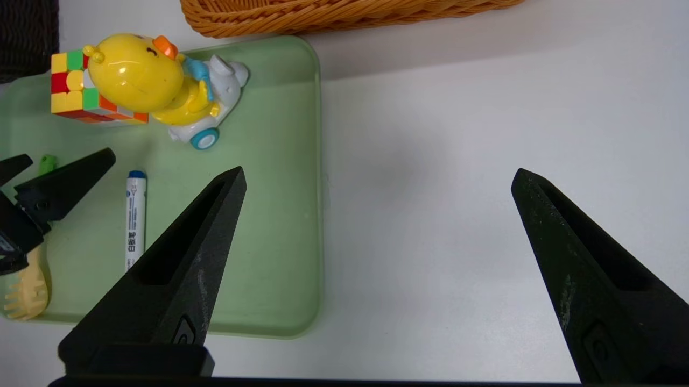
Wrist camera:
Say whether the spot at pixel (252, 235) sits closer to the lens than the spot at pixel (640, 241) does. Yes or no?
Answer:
No
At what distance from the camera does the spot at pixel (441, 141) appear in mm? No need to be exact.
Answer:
Approximately 289 mm.
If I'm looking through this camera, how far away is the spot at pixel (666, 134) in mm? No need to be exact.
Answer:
Approximately 254 mm.
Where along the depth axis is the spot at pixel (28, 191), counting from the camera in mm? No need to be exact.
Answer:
It's roughly 254 mm from the lens.
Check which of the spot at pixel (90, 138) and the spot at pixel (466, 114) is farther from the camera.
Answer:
I'd go with the spot at pixel (90, 138).
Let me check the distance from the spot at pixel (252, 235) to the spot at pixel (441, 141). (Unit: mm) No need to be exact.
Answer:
About 184 mm, straight-line.
